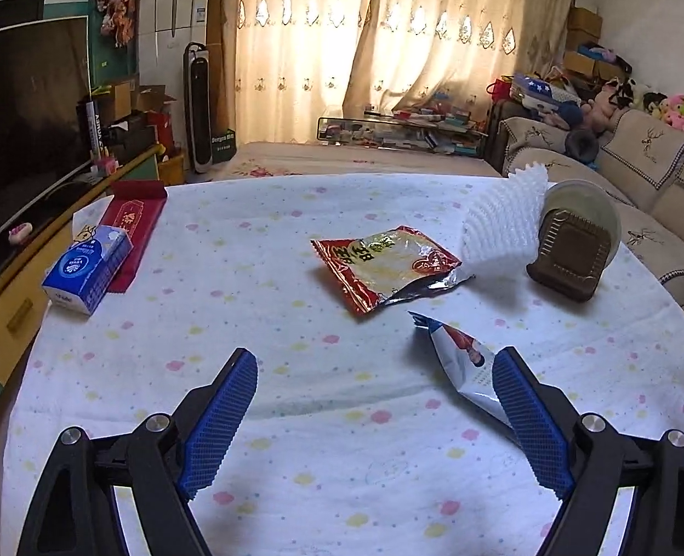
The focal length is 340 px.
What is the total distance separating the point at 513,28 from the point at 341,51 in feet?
4.750

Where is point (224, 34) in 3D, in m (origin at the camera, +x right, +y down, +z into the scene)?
(-0.976, -1.898, 2.040)

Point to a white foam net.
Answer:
(500,218)

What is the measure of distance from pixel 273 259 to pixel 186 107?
2227 millimetres

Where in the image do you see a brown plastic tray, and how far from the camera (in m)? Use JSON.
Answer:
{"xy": [571, 256], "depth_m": 0.224}

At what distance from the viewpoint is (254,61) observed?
2.215 metres

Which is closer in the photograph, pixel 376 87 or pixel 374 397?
pixel 374 397

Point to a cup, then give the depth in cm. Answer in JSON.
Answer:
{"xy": [593, 207], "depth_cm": 23.8}

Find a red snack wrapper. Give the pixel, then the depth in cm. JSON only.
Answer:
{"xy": [385, 267], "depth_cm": 24.9}

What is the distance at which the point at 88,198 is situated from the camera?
1.168m

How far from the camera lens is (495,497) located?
124 millimetres

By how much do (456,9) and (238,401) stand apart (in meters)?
2.906

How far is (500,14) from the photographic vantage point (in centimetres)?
184.6

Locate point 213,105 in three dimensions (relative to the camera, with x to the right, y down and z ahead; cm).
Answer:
(-98.3, -126.4, 214.5)

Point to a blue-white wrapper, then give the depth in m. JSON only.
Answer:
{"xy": [465, 366], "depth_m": 0.175}

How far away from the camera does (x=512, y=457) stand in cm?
14.0

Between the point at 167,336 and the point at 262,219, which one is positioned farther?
the point at 262,219

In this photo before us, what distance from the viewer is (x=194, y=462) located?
6.5 cm

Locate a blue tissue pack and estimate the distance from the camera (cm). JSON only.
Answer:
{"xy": [86, 273], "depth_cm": 20.1}

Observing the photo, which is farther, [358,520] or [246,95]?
[246,95]

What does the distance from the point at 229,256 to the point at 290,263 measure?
2.03 inches

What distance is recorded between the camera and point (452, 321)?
219mm

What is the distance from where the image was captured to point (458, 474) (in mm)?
136
